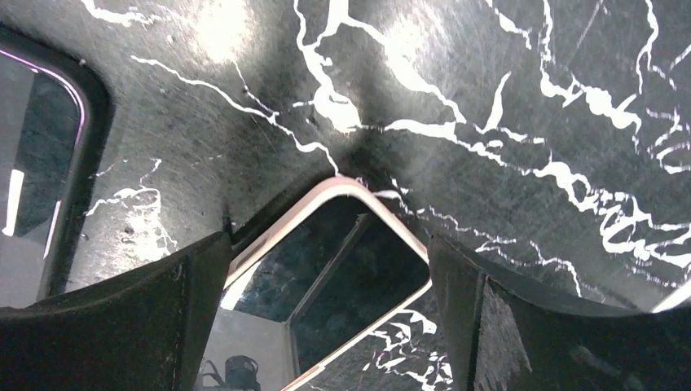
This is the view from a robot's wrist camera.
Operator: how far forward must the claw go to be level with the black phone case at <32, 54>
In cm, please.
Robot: 1.7 cm
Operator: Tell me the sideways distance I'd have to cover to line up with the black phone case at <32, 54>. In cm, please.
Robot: 8.4 cm to the left
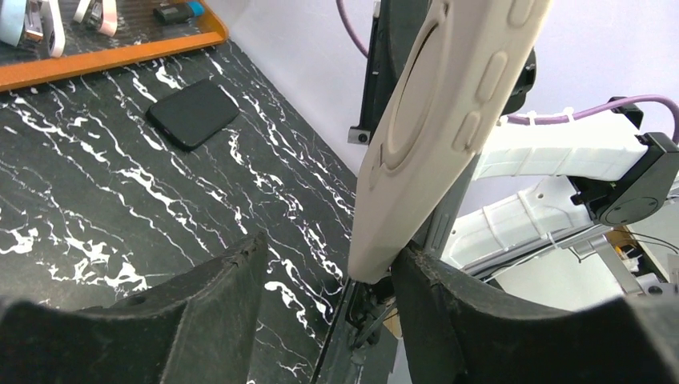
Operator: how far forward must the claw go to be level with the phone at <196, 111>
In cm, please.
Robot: 33.4 cm
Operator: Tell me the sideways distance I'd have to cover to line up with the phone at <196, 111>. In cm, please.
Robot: 19.7 cm to the left
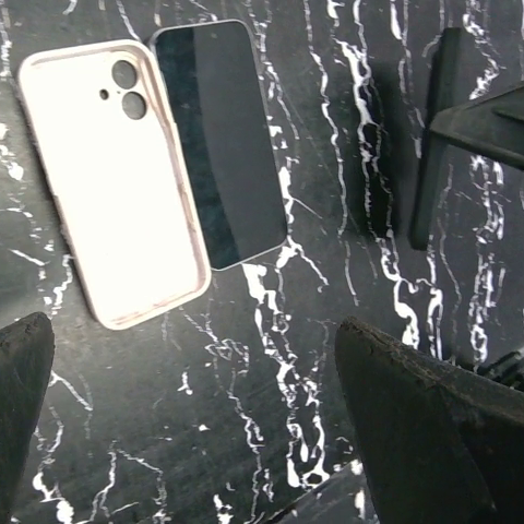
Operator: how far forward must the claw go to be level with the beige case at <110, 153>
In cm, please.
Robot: 13.4 cm
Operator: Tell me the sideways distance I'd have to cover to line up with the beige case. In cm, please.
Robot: 4.7 cm to the left
